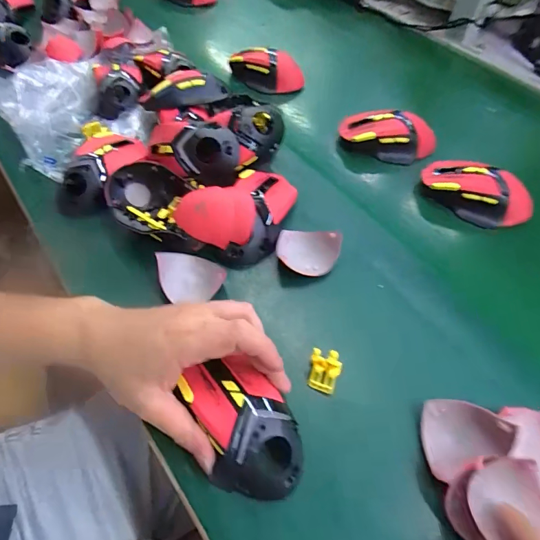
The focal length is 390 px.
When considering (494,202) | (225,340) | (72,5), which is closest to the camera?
(225,340)

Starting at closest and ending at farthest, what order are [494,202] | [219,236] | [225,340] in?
[225,340] → [219,236] → [494,202]

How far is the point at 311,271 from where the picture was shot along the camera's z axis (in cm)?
38.4

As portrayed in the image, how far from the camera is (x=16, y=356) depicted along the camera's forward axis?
0.975ft

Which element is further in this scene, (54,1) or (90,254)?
(54,1)

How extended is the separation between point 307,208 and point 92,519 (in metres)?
0.388

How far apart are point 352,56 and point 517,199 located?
406 mm

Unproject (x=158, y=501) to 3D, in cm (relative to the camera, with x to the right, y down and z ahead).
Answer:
(-11.7, 24.1, 41.1)

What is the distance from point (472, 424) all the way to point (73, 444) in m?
0.388

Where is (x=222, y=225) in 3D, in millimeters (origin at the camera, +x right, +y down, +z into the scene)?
(-46, -43, 372)

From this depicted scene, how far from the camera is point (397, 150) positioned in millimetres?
489

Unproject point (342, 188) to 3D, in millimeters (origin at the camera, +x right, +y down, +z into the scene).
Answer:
(86, -99, 469)

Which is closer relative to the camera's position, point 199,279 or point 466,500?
point 466,500

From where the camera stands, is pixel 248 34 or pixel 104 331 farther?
pixel 248 34

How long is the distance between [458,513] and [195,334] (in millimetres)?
219

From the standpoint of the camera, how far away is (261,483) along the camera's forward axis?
27.8 centimetres

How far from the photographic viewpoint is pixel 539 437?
0.996 feet

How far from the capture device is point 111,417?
17.10 inches

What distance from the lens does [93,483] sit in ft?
1.309

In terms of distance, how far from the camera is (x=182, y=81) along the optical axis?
1.531ft

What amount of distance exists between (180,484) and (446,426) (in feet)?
0.664

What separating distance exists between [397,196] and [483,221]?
0.097 m

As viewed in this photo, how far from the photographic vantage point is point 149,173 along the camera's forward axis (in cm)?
40.3
